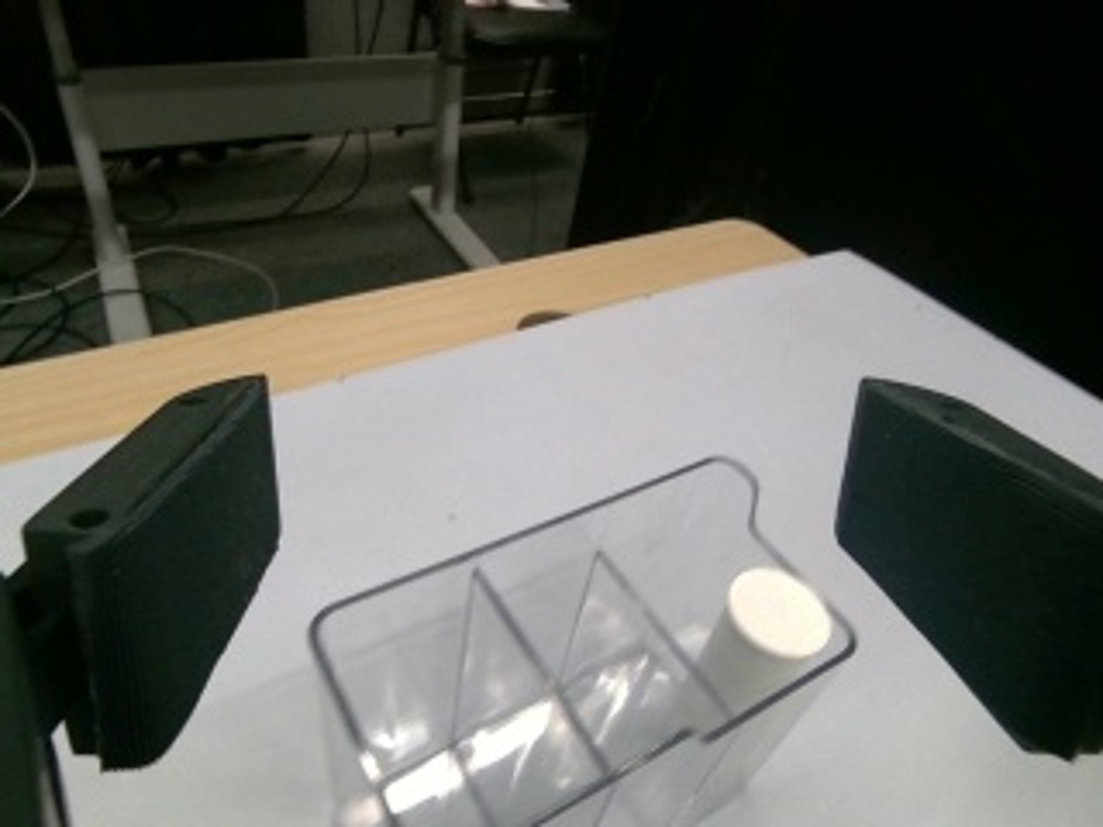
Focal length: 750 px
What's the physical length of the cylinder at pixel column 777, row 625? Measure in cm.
It measures roughly 3.6 centimeters.
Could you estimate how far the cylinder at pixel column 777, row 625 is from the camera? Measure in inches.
It's roughly 7.5 inches from the lens.
